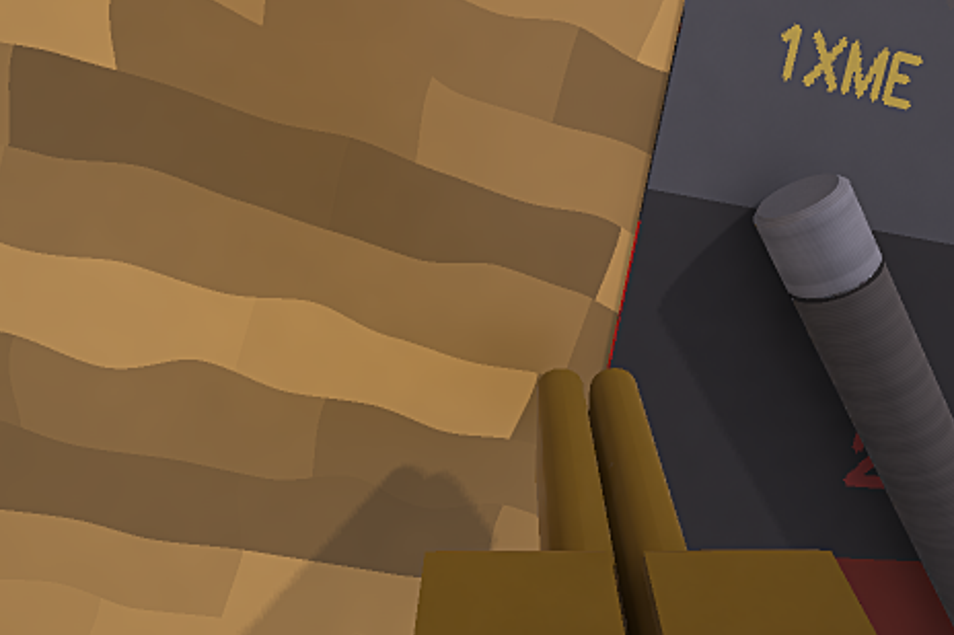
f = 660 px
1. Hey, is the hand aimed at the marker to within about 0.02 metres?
No.
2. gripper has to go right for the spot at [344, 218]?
No.
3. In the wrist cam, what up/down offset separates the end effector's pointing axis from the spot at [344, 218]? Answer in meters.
Up: 0.025 metres.
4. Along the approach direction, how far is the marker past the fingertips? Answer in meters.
0.008 metres.
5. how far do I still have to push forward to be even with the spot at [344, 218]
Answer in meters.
0.014 metres.
